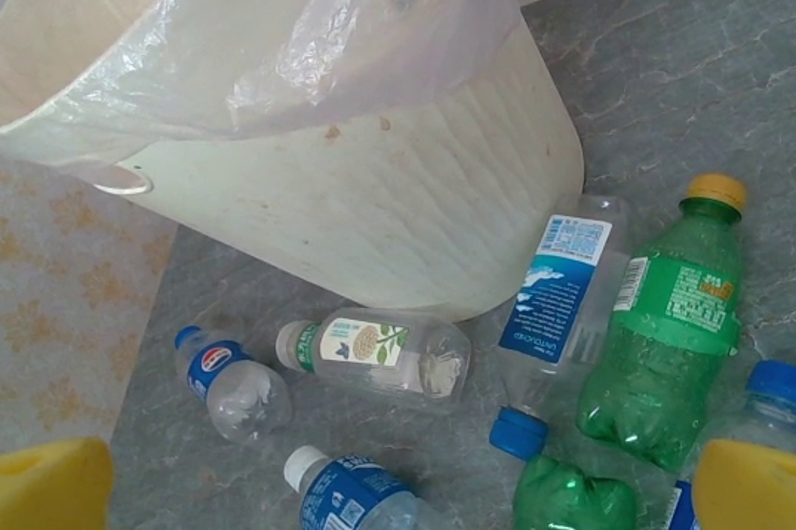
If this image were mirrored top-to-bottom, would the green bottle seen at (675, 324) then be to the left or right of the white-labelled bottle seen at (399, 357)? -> Right
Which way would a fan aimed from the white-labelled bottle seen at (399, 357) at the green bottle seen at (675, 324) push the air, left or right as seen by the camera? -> Right
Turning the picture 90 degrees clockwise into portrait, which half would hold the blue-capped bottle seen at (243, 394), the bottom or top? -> Top
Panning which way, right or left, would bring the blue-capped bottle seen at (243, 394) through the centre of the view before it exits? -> Left
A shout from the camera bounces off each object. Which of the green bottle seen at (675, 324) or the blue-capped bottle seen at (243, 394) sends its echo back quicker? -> The green bottle
